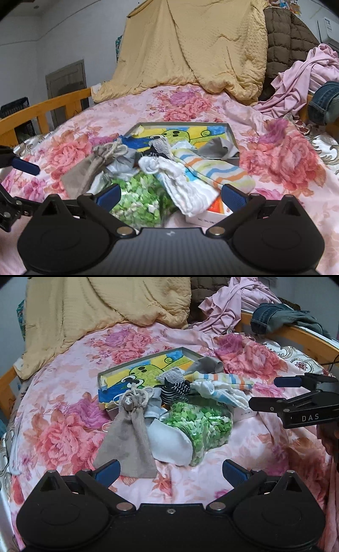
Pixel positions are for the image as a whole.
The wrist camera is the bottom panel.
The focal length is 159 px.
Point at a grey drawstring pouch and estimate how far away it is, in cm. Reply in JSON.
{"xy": [127, 437], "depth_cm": 25.7}
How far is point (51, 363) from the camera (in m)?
0.52
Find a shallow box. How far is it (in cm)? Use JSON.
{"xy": [143, 371], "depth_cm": 52.6}
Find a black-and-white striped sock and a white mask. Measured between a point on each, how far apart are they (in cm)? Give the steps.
Black-and-white striped sock: at (173, 392), depth ≈ 33.4 cm
White mask: at (169, 446), depth ≈ 23.8 cm
Gap in the image plane ≈ 10.0 cm
Depth gap = 33.4 - 23.8 = 9.6 cm
Total distance = √(gap in the image plane² + depth gap²) = √(10.0² + 9.6²) = 13.9 cm
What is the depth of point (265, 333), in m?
0.45
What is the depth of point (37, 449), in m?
0.24
